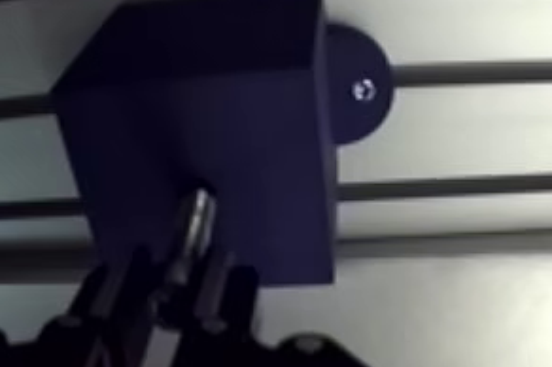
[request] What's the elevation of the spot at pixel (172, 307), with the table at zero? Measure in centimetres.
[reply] 11.9 cm
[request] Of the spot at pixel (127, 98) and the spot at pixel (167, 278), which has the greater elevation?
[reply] the spot at pixel (167, 278)
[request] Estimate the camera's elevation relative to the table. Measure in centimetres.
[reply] 24.4 cm
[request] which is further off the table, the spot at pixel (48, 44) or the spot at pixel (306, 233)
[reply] the spot at pixel (306, 233)
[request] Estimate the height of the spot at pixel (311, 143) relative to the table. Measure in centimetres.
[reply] 6.8 cm
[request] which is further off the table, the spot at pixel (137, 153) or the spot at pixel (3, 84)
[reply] the spot at pixel (137, 153)
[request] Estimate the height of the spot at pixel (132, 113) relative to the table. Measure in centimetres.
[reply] 6.9 cm
